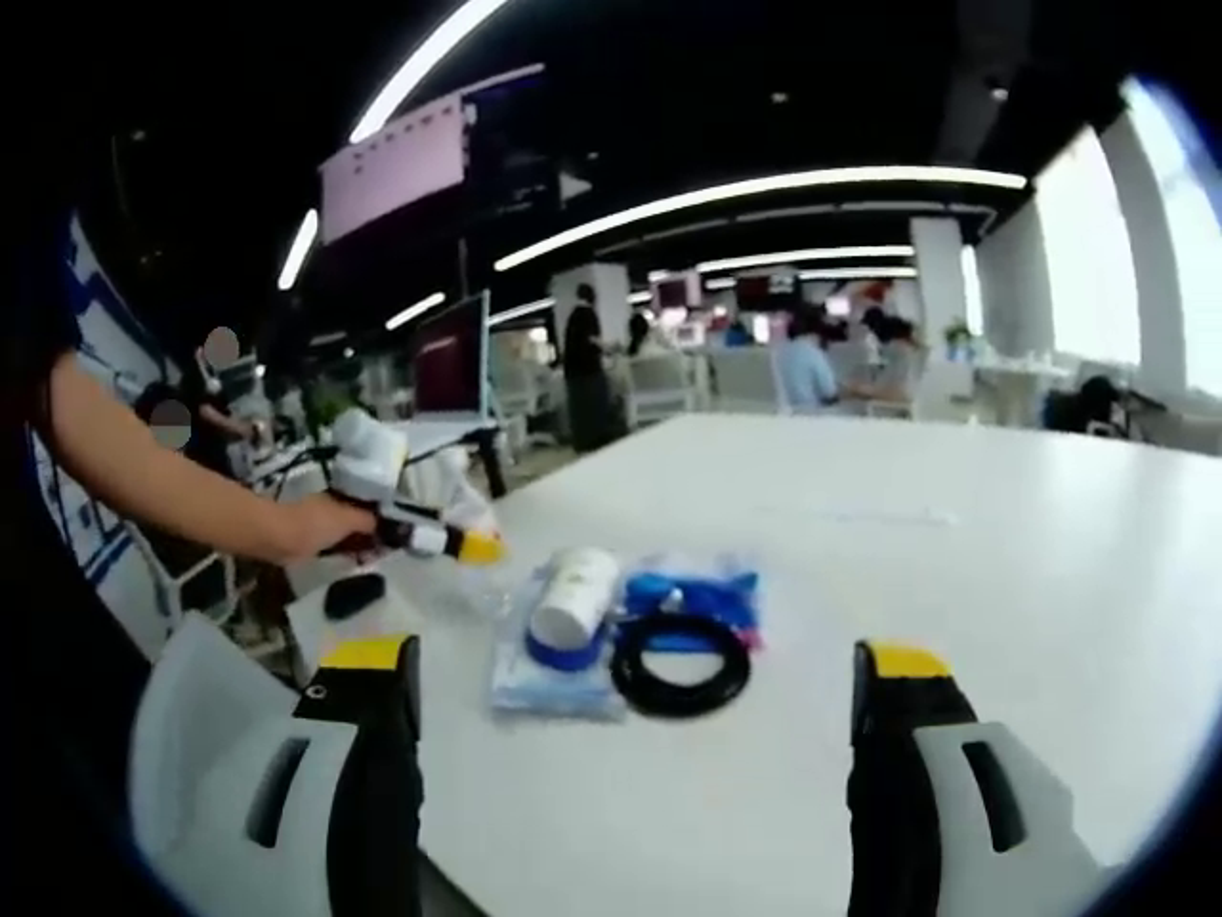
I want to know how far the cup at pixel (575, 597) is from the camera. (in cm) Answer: roughly 31.2 cm
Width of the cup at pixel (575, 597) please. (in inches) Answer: roughly 2.3 in
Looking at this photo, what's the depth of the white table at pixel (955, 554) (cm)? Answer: roughly 34.6 cm
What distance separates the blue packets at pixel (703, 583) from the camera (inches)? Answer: roughly 13.9 in
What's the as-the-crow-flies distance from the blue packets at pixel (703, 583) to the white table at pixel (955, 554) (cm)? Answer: roughly 30.8 cm
